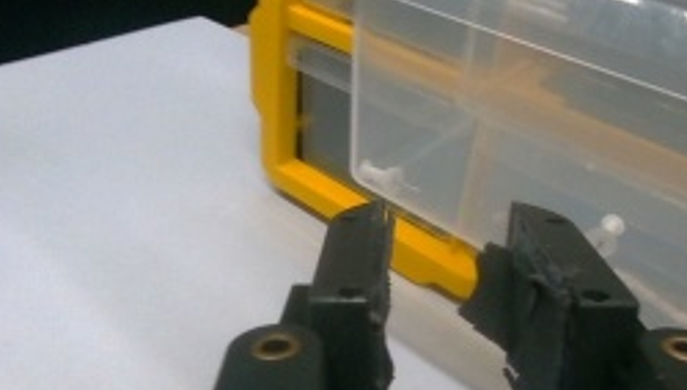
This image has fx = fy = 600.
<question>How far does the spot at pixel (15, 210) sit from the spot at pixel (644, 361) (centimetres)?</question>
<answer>The distance is about 36.4 cm.</answer>
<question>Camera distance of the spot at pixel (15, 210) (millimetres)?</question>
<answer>The camera is 355 mm from the spot at pixel (15, 210).</answer>
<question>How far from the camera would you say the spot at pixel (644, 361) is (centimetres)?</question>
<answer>Maybe 6.6 cm.</answer>
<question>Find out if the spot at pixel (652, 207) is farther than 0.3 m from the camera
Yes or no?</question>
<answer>No</answer>
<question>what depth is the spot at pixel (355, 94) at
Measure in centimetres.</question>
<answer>It's roughly 17.8 cm from the lens.</answer>
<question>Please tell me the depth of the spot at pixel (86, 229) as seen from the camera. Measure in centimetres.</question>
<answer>It's about 34.5 cm away.</answer>
